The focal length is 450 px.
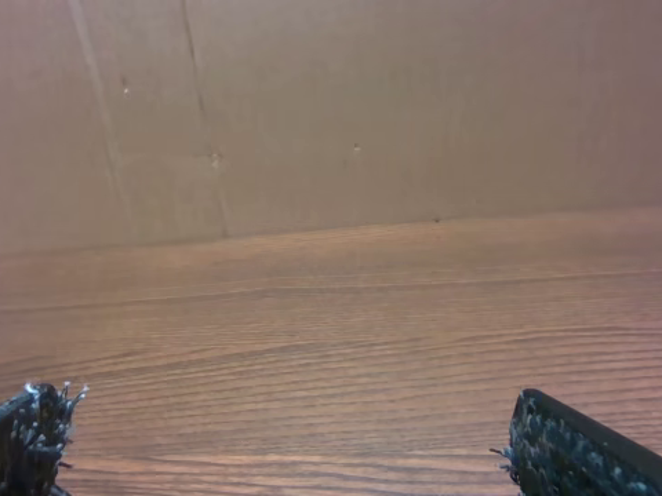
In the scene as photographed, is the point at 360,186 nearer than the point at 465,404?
No

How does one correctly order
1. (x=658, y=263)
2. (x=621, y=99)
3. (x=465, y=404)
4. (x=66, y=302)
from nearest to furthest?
(x=465, y=404)
(x=658, y=263)
(x=66, y=302)
(x=621, y=99)

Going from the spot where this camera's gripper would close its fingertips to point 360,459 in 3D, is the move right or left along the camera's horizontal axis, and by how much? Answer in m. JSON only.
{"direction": "right", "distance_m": 0.027}

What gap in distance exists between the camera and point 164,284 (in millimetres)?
533

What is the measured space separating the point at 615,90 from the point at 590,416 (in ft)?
1.389

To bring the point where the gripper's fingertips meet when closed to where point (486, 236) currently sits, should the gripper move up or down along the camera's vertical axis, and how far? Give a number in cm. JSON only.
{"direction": "up", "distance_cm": 4.9}

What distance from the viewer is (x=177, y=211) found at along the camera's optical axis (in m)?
0.631

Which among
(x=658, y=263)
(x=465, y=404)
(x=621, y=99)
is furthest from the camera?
(x=621, y=99)

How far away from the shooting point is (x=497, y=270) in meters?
0.496

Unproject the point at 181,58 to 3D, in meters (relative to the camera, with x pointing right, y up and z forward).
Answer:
(-0.189, 0.239, 0.547)

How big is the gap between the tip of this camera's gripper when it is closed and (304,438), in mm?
244

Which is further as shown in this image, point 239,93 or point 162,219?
point 162,219

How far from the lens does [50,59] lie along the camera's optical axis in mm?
546

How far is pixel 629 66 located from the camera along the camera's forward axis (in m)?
0.549

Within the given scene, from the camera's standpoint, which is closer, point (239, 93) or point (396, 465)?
point (396, 465)

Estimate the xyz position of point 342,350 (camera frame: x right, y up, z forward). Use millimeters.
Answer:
(9, -91, 398)

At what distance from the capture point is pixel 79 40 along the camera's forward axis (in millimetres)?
537

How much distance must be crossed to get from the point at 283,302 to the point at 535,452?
397mm

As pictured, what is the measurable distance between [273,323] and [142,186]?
31.7cm

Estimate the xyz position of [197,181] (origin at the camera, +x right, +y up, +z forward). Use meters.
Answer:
(-0.187, 0.094, 0.612)

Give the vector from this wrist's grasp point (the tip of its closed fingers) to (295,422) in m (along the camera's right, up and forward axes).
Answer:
(-0.019, -0.094, 0.235)

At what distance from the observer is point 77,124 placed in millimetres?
580

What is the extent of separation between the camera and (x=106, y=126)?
581mm

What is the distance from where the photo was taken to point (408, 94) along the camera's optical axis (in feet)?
1.851

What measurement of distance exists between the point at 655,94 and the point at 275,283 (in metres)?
0.507

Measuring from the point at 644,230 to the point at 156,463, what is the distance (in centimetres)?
56.9

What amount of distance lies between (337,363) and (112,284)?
1.080ft
